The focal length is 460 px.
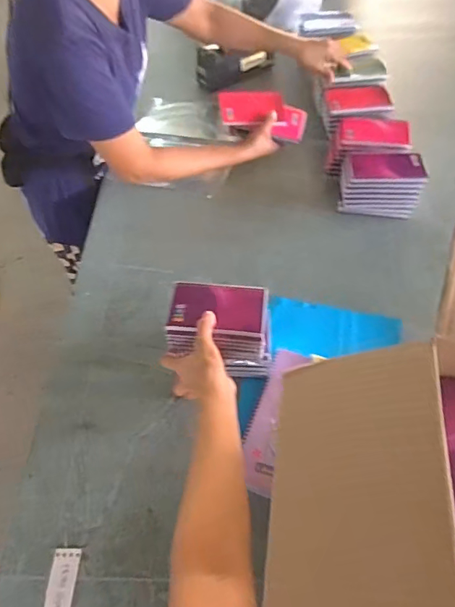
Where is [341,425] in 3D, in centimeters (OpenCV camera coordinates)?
(9.4, 10.1, 38.0)

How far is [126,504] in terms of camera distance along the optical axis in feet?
1.982

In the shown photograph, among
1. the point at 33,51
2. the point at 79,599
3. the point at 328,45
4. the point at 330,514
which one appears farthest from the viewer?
the point at 328,45

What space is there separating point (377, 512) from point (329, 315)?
1.576 ft

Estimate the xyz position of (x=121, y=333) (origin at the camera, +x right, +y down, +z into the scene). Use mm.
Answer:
(-180, 52, 778)

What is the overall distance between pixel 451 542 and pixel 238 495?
205 millimetres

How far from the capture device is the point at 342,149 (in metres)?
0.949

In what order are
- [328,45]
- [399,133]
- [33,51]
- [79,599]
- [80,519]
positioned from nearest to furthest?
1. [79,599]
2. [80,519]
3. [33,51]
4. [399,133]
5. [328,45]

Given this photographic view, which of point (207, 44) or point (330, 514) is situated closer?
point (330, 514)

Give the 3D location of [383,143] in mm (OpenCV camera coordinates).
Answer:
(306, -312, 931)

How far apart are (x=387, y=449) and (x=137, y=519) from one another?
15.08 inches

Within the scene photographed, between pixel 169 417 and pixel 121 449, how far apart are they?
8.1cm

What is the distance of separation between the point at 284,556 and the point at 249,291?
0.383 metres

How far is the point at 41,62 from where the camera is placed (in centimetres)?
76.2

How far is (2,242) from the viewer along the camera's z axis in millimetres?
2428

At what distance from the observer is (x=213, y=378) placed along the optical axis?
21.77 inches

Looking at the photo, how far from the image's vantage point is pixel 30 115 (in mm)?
904

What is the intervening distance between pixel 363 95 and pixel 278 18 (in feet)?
1.387

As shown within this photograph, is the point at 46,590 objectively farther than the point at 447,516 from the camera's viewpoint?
Yes

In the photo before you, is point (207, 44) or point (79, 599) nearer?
point (79, 599)

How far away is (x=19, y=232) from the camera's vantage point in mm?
2520

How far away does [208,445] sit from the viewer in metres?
0.478

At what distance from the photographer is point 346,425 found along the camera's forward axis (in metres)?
0.379
